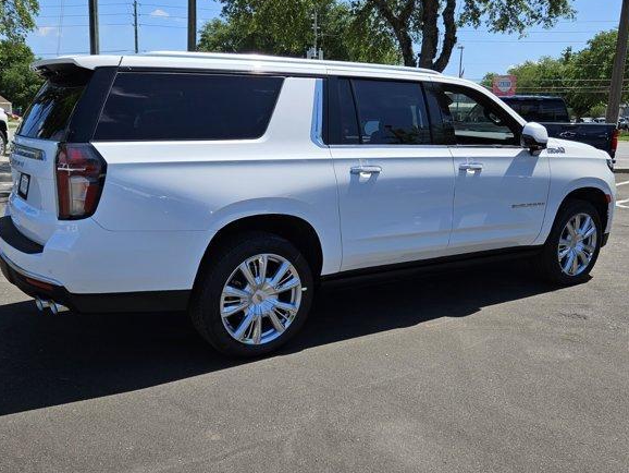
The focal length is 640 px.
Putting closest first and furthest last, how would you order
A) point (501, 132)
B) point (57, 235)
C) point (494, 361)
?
point (57, 235)
point (494, 361)
point (501, 132)

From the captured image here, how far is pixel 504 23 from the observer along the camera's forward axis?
17298mm

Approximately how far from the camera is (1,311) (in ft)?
16.0

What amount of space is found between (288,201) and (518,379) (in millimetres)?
1774

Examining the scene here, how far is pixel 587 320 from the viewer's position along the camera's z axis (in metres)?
5.00

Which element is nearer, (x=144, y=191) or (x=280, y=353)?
(x=144, y=191)

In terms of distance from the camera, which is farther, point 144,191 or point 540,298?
point 540,298

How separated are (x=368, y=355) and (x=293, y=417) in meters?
0.99

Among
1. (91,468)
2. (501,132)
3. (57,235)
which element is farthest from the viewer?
(501,132)

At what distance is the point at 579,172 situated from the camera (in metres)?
5.70

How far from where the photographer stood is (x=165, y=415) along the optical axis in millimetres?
3344

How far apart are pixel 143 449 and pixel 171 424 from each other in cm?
26

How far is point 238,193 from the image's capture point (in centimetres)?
379

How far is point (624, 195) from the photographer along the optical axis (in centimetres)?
1273

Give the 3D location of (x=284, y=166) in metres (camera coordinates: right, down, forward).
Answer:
(-0.19, -0.44, 3.99)

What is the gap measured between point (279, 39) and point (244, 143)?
15.7 metres

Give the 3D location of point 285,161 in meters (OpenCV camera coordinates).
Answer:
(-0.18, -0.47, 4.00)

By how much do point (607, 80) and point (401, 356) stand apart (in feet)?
229

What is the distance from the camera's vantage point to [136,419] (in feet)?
10.8

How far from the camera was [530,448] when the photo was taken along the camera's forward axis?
3.11 meters

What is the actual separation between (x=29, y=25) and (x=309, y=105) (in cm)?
2422

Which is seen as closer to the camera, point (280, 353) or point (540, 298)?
point (280, 353)

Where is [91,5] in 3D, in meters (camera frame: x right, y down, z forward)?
(-4.75, -4.92, 13.49)
